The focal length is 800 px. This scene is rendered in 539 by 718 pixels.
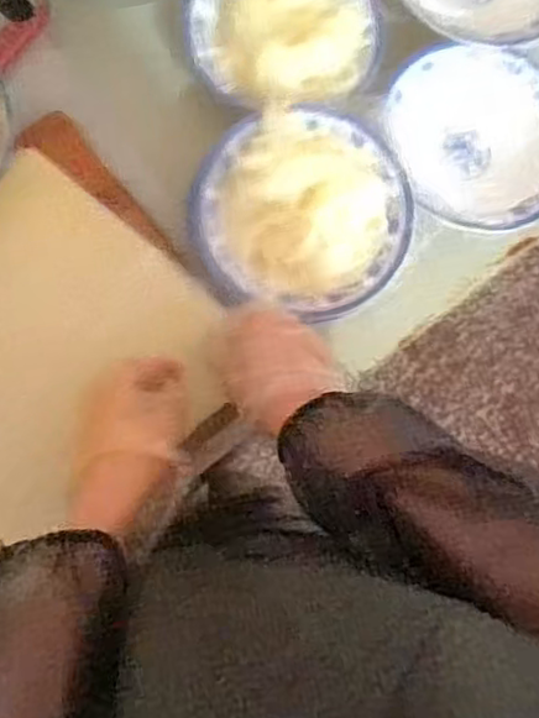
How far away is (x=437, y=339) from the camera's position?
4.763 ft

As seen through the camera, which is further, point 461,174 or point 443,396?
point 443,396

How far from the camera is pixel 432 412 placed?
4.736 ft

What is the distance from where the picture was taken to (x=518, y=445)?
147.4 cm

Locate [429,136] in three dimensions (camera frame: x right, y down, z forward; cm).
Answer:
(14.5, -20.5, 72.4)

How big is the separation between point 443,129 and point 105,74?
0.310 meters

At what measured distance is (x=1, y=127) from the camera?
58.9 centimetres

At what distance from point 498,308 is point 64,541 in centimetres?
118.9

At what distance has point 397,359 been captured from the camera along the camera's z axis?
4.751 feet

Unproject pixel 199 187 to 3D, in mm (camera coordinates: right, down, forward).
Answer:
(-57, -139, 627)

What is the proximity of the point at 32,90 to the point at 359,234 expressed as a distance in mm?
313

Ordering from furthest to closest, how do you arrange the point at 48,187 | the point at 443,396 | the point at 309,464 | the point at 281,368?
1. the point at 443,396
2. the point at 48,187
3. the point at 281,368
4. the point at 309,464

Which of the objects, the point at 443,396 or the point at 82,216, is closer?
the point at 82,216

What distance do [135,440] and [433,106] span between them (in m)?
0.423

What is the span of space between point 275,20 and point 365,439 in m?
0.386

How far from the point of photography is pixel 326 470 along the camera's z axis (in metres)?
0.490

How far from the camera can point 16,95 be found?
0.661 meters

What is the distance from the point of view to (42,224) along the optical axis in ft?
2.010

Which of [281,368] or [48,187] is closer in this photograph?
[281,368]

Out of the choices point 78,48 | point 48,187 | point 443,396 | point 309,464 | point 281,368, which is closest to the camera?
point 309,464

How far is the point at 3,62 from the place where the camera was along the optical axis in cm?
65.5

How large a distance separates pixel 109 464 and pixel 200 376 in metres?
0.157

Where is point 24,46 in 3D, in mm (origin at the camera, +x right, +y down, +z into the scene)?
(-218, -278, 662)
